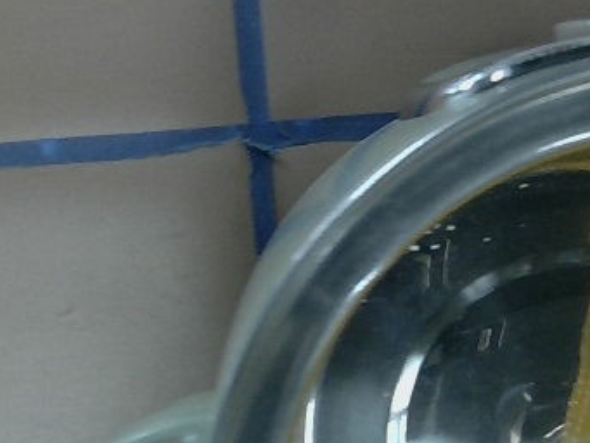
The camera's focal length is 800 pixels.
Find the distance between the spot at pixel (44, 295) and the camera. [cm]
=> 31.3 cm
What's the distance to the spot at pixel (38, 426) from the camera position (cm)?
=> 31.7 cm
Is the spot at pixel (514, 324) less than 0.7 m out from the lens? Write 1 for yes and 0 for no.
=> 1
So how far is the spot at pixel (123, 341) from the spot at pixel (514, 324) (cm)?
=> 14.9 cm
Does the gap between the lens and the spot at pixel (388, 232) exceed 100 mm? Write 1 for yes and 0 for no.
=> 1
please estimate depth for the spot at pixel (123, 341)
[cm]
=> 31.4 cm
